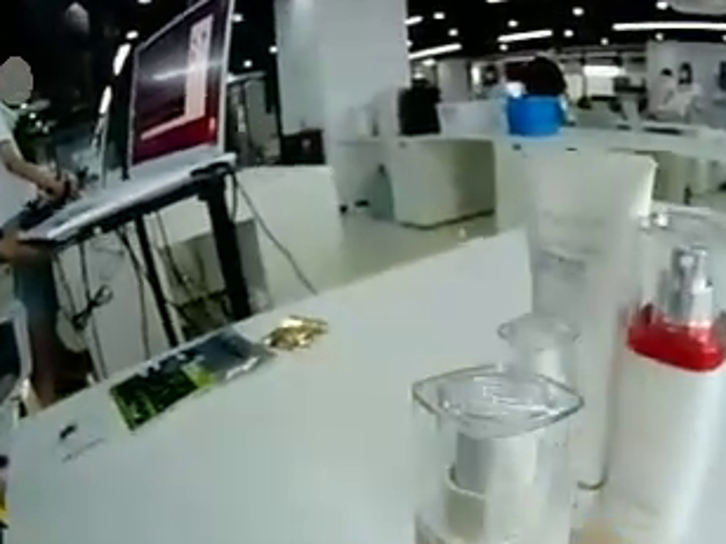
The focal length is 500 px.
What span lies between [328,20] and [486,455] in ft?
15.681

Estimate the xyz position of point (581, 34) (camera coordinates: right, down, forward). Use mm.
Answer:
(2468, -3078, 5295)

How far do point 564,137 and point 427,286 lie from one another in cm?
266.1

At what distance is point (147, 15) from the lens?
4.032 meters

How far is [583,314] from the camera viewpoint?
0.581 feet

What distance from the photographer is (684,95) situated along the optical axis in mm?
4555

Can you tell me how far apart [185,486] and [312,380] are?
152mm

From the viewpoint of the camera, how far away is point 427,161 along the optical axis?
3675 mm

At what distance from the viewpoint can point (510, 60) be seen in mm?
5159

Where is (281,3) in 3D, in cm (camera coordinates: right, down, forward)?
(-98.7, -277.7, 462.4)

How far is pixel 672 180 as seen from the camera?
2836 millimetres

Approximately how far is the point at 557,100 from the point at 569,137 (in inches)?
11.55

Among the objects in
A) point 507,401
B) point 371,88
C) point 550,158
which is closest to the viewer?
point 507,401

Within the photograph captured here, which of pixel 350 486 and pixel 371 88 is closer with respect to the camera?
pixel 350 486

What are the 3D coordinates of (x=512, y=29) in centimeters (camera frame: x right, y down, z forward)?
(158.6, -296.6, 529.7)

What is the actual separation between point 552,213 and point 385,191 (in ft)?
13.805

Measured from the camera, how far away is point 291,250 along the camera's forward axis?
6.957ft

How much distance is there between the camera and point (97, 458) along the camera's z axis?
357 mm

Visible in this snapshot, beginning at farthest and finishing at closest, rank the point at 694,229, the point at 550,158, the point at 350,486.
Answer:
the point at 350,486 → the point at 550,158 → the point at 694,229

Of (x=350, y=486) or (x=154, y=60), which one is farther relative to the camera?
(x=154, y=60)

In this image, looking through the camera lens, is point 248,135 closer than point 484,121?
No

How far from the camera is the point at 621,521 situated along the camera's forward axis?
17.4cm

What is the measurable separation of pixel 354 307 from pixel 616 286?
1.371 feet
